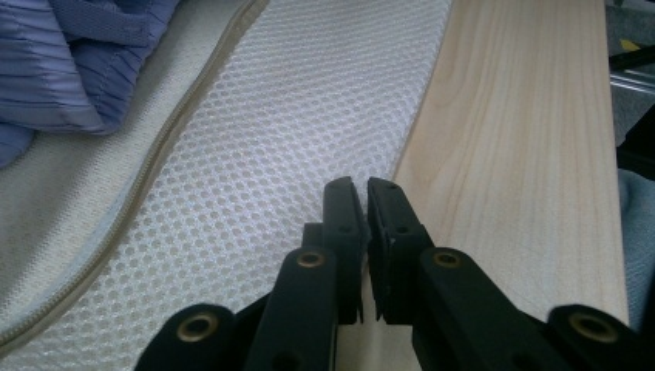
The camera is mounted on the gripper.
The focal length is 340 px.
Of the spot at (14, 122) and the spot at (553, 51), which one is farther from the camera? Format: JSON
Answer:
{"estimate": "spot at (553, 51)"}
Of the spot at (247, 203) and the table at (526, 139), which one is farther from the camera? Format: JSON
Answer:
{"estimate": "table at (526, 139)"}
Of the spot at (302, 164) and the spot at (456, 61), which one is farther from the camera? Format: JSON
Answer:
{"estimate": "spot at (456, 61)"}
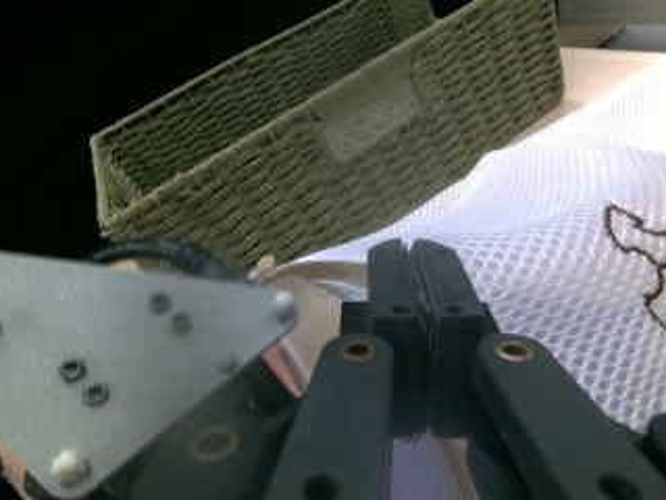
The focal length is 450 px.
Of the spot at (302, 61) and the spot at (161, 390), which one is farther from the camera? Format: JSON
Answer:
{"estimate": "spot at (302, 61)"}
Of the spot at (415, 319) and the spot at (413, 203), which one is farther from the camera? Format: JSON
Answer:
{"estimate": "spot at (413, 203)"}
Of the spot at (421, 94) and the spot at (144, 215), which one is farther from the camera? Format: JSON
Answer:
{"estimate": "spot at (421, 94)"}
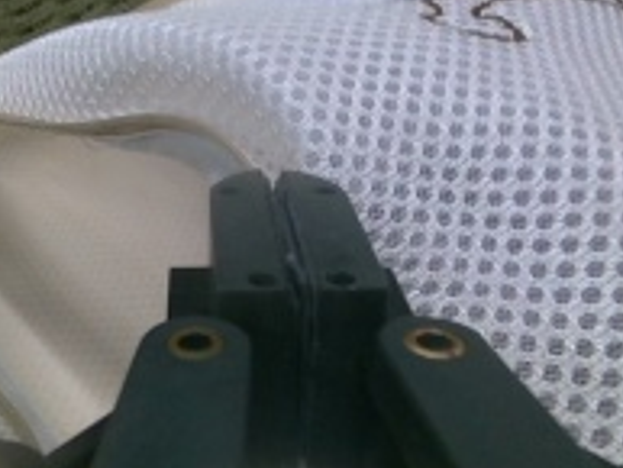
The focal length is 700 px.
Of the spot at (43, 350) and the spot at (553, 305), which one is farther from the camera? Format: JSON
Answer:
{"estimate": "spot at (43, 350)"}
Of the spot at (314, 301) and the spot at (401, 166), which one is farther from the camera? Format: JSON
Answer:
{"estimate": "spot at (401, 166)"}
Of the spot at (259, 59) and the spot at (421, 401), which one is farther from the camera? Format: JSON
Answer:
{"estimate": "spot at (259, 59)"}
